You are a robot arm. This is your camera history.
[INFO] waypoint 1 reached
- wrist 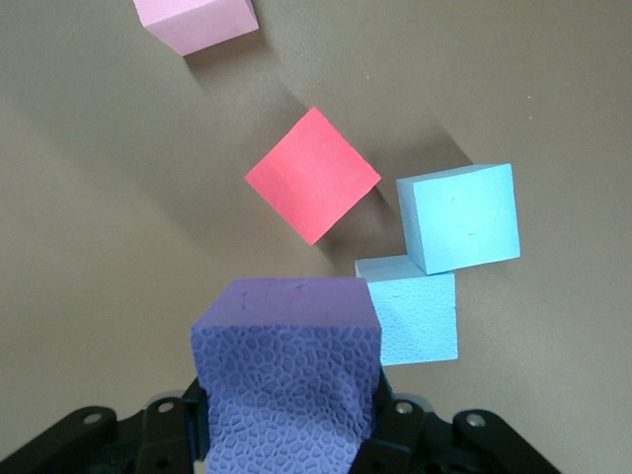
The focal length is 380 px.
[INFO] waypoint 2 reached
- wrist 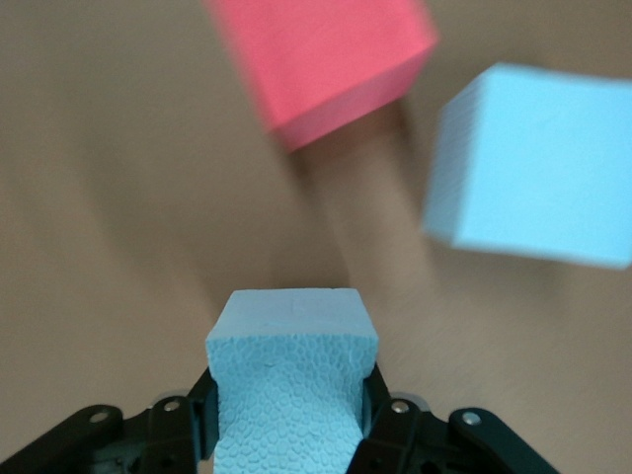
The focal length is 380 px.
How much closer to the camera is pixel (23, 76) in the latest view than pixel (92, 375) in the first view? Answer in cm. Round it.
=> 13 cm.
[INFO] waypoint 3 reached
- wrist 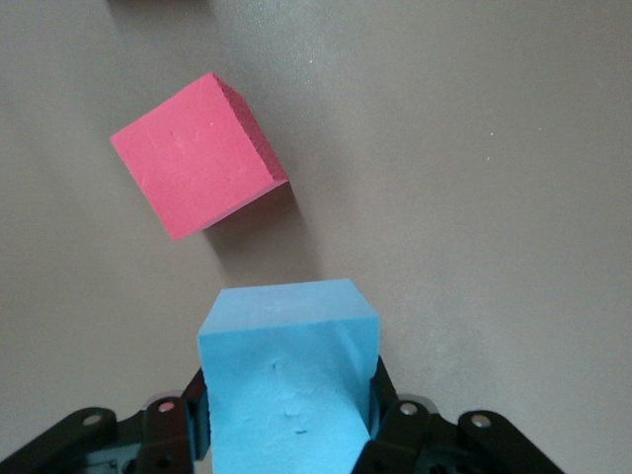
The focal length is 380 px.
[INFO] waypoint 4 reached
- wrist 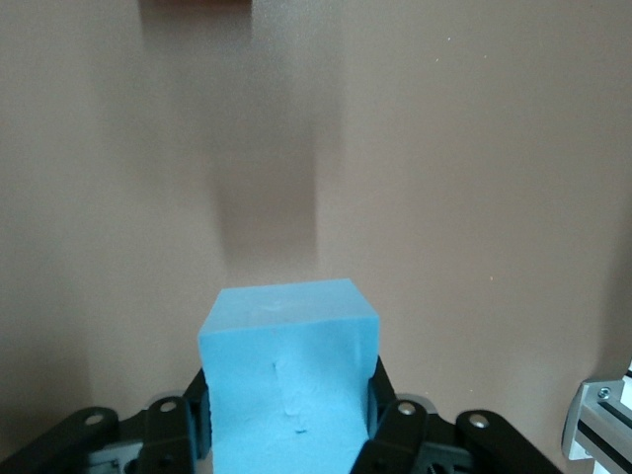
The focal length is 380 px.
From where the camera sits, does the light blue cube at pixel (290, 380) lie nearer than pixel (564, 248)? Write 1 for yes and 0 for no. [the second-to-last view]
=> 1
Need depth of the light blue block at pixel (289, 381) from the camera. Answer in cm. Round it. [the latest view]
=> 13 cm.
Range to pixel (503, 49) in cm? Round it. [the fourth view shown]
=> 26 cm.
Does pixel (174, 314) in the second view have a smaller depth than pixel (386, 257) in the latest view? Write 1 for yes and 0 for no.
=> 1
